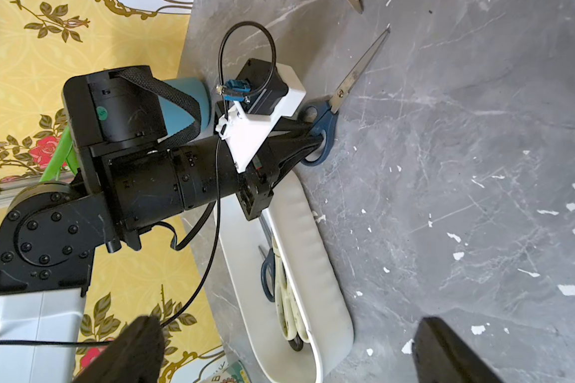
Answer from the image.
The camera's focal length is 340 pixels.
**To get my fingers lined up with the blue-handled scissors, which way and how far do I move sideways?
(A) left: 1.7 in
(B) right: 1.7 in**
B

**What forward distance along the tool axis separates the fingertips from the blue-handled scissors?
(A) 26.9 in
(B) 10.4 in
(C) 43.2 in
(D) 16.7 in**
B

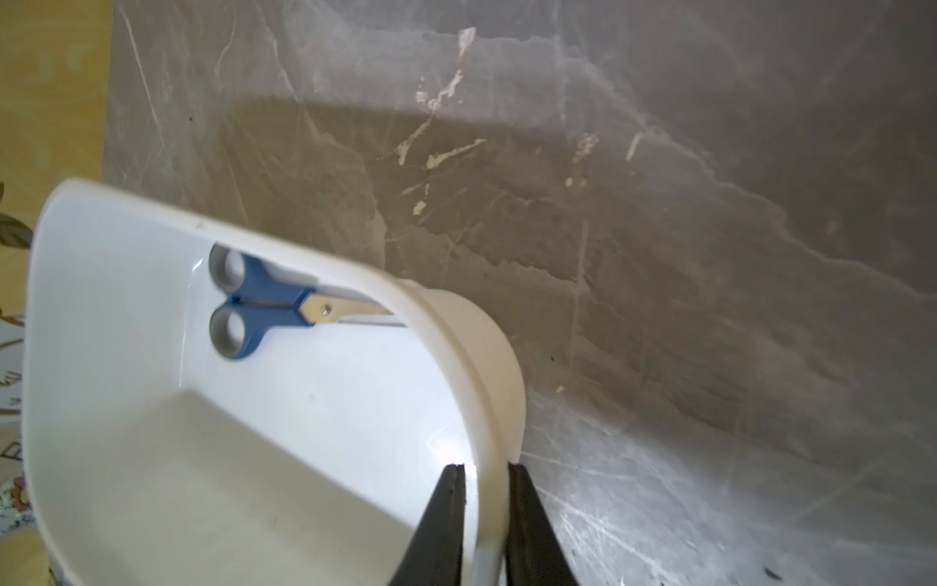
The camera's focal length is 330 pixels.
**To get my fingers lined up with the navy-handled scissors, which way and how far do I move sideways?
(A) right: 4.9 in
(B) left: 4.9 in**
B

**What forward distance along the tool axis separates the fingertips from the navy-handled scissors?
(A) 4.0 in
(B) 2.2 in**
A

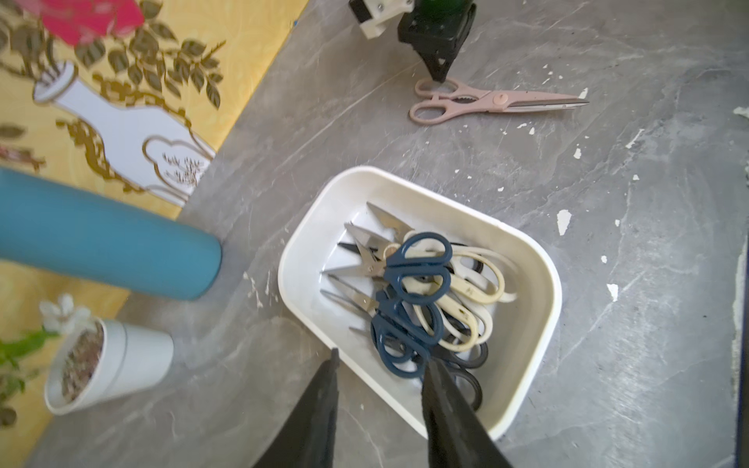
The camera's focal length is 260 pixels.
**To get my fingers lined up with the white storage box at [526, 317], which way and how far do I move sideways?
(A) left: 5.1 in
(B) right: 5.1 in**
B

**What forward distance along the tool axis separates the fingertips from the white storage box?
(A) 15.1 in
(B) 4.2 in
(C) 7.9 in**
B

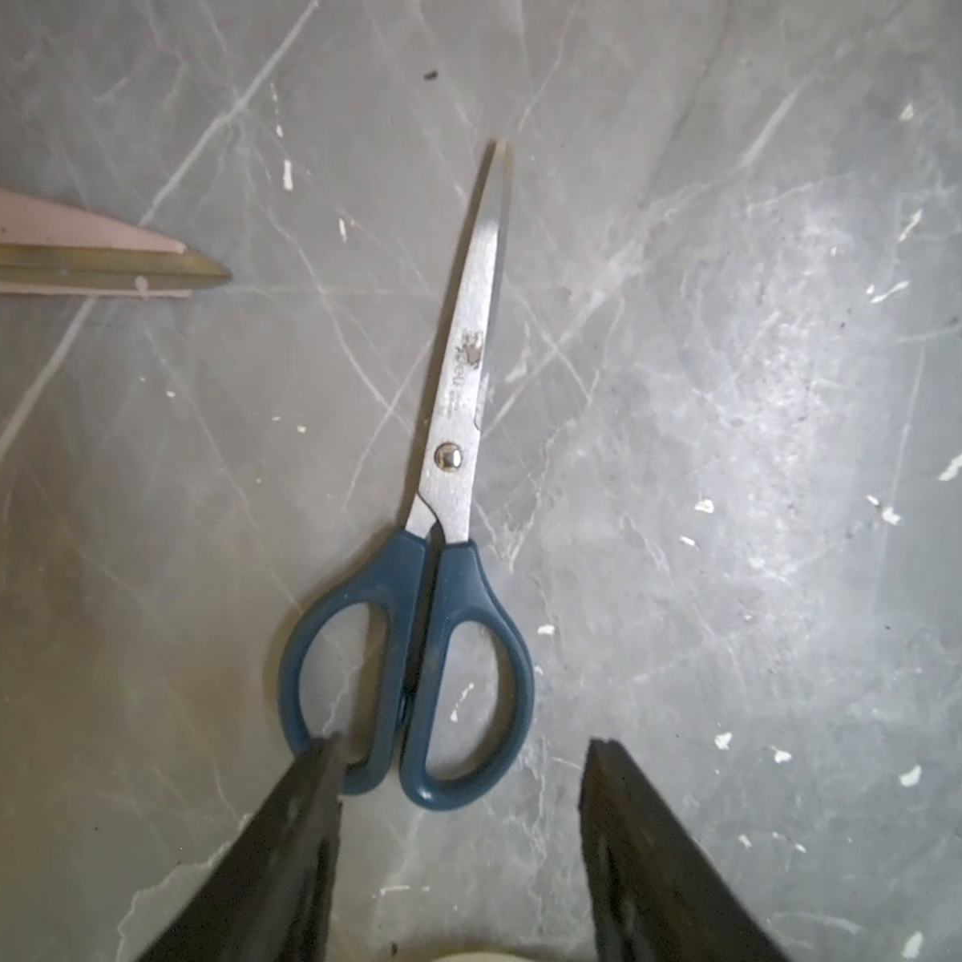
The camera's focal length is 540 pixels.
**What forward distance along the tool axis separates the fingertips from the scissors at [448, 599]?
(A) 1.3 in
(B) 2.0 in**
B

